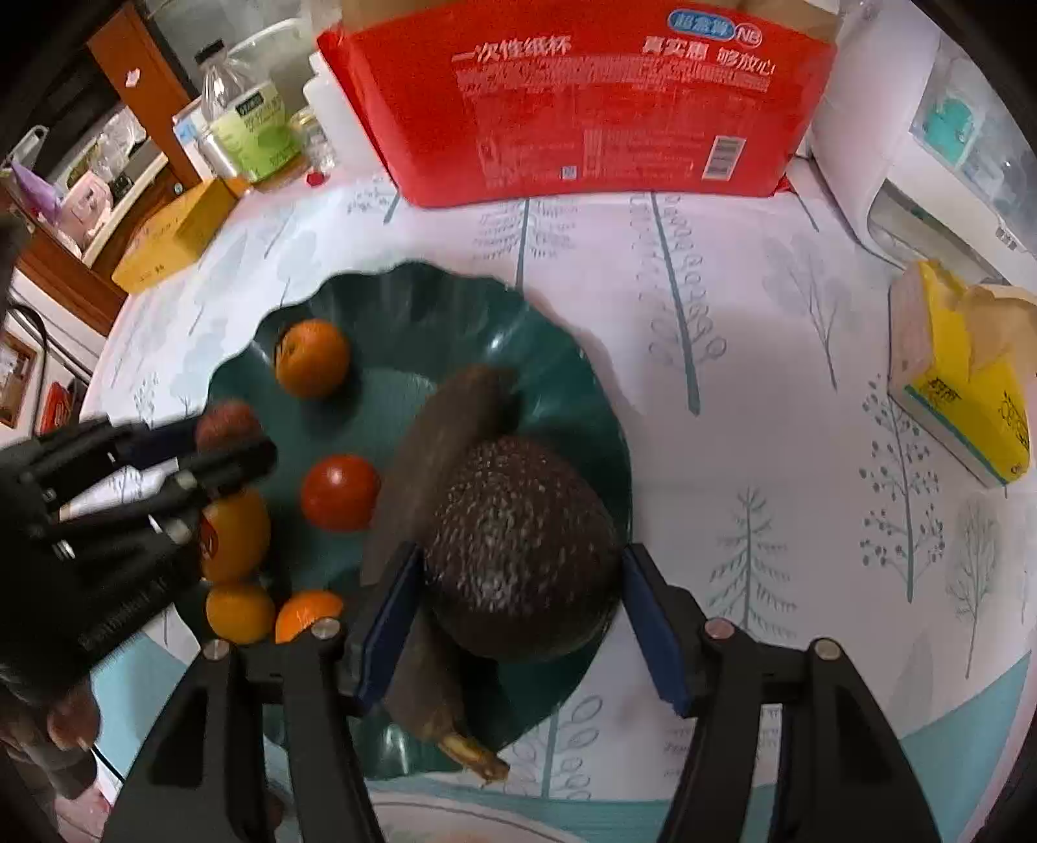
From the camera's point of view, does the plate near (415,323) need to move closer or farther to get to the dark avocado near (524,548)?
Options: closer | farther
closer
If someone slid the plate near (415,323) over to the dark avocado, would it travel up or down in the frame?
Options: up | down
down
Does the dark avocado measure less than 30 millimetres in width?
Options: No | Yes
No
